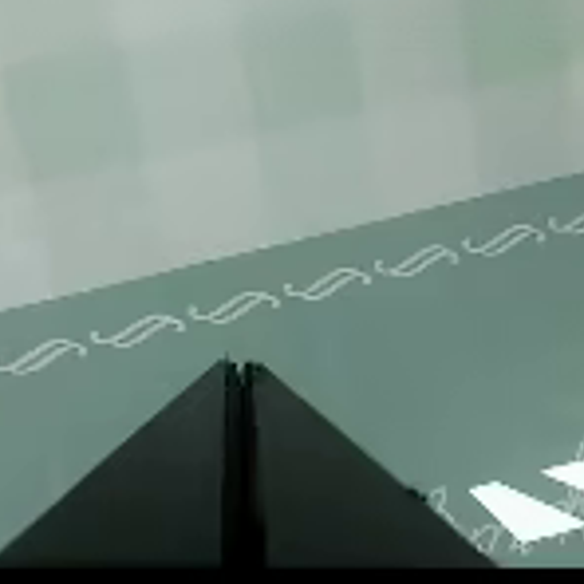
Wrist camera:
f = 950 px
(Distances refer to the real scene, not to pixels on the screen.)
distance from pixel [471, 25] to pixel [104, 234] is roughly 15 cm
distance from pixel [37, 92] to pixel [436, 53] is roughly 14 cm
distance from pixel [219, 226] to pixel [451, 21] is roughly 11 cm
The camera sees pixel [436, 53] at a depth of 33 cm.
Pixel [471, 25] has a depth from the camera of 33 cm.
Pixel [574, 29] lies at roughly 34 cm from the camera.
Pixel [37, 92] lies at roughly 30 cm from the camera.
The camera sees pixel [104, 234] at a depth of 31 cm.
